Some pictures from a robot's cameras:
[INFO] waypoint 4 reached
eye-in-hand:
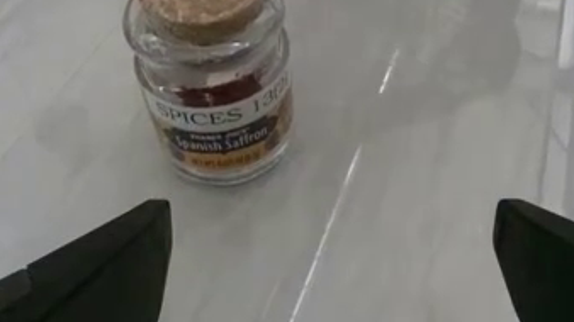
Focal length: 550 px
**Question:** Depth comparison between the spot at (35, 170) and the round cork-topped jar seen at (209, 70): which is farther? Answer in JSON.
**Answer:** {"result": "spot at (35, 170)"}

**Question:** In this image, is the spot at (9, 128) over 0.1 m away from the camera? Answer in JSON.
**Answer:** {"result": true}

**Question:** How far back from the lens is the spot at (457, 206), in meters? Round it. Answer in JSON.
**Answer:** {"result_m": 0.16}

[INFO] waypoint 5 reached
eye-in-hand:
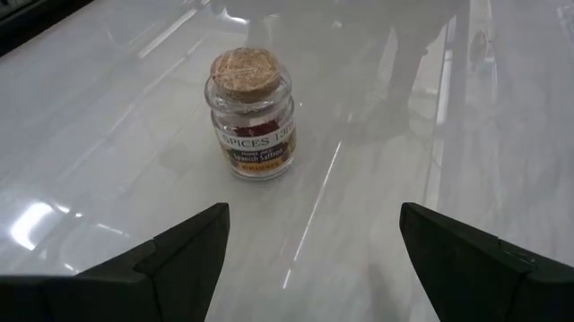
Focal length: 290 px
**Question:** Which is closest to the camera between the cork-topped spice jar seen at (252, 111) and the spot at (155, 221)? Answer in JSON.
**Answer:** {"result": "cork-topped spice jar seen at (252, 111)"}

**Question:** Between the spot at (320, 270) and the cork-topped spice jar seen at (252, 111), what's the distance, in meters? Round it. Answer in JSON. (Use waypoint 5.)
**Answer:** {"result_m": 0.08}

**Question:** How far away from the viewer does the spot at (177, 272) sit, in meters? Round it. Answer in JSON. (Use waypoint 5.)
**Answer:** {"result_m": 0.07}

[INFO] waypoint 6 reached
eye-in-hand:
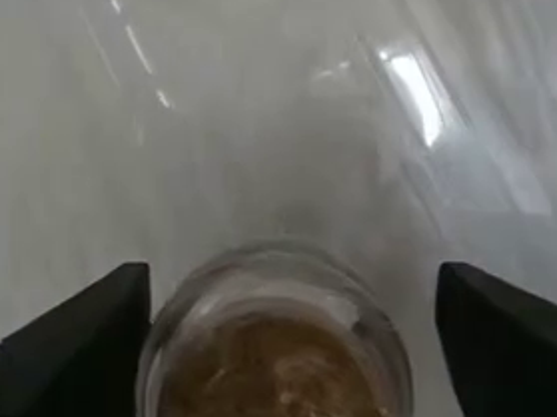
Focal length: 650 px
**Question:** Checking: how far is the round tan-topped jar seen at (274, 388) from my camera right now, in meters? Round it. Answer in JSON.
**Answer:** {"result_m": 0.07}

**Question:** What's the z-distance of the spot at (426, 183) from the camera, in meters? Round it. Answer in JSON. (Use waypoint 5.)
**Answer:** {"result_m": 0.16}

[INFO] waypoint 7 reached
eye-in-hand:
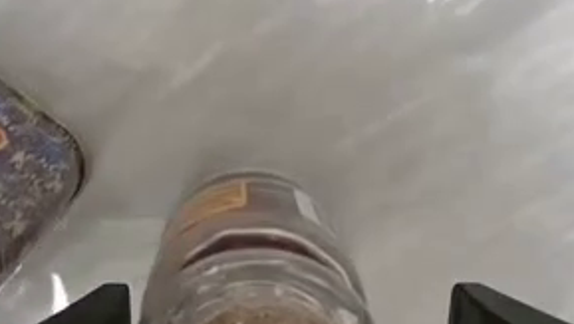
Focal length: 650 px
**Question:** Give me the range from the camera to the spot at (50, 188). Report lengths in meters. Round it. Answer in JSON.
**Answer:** {"result_m": 0.11}

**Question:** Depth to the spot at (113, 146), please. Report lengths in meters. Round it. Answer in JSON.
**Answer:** {"result_m": 0.14}

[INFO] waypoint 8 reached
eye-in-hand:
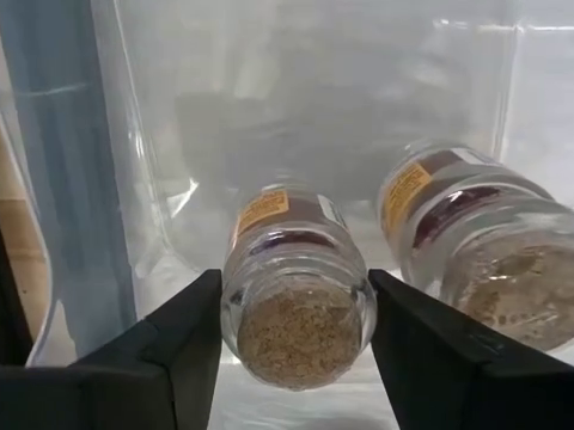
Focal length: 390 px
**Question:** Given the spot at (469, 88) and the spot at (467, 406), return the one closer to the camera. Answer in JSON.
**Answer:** {"result": "spot at (467, 406)"}

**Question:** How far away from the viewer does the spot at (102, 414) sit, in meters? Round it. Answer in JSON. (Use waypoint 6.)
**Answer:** {"result_m": 0.08}

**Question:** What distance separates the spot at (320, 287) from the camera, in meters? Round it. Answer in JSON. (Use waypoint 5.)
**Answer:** {"result_m": 0.13}

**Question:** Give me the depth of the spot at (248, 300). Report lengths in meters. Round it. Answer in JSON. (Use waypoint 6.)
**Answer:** {"result_m": 0.08}

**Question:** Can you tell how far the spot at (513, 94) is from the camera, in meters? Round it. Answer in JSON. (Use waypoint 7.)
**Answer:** {"result_m": 0.15}

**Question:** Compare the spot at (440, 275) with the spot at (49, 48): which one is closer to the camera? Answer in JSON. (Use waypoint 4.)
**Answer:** {"result": "spot at (440, 275)"}

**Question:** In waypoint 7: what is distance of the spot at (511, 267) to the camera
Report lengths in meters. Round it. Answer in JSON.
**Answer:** {"result_m": 0.16}

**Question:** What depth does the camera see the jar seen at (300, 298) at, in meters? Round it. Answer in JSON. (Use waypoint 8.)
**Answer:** {"result_m": 0.08}

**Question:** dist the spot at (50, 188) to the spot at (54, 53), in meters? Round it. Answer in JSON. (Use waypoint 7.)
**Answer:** {"result_m": 0.04}

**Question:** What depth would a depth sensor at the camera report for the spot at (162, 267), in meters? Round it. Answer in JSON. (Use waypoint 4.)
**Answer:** {"result_m": 0.10}

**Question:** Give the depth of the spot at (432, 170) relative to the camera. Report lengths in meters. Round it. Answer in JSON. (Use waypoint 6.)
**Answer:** {"result_m": 0.14}

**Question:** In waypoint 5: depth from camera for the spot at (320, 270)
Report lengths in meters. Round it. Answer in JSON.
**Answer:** {"result_m": 0.13}

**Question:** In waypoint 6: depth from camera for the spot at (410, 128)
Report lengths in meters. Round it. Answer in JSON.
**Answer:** {"result_m": 0.14}

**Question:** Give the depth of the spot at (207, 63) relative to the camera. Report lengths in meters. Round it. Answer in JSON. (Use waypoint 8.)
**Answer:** {"result_m": 0.13}

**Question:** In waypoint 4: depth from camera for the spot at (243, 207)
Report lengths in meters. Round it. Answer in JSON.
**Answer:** {"result_m": 0.16}

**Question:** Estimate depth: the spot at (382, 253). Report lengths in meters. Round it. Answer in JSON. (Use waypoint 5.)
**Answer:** {"result_m": 0.13}

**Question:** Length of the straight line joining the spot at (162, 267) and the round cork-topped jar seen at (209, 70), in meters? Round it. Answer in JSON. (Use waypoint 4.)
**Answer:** {"result_m": 0.05}

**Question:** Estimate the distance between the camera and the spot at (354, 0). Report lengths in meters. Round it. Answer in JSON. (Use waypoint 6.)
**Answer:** {"result_m": 0.14}

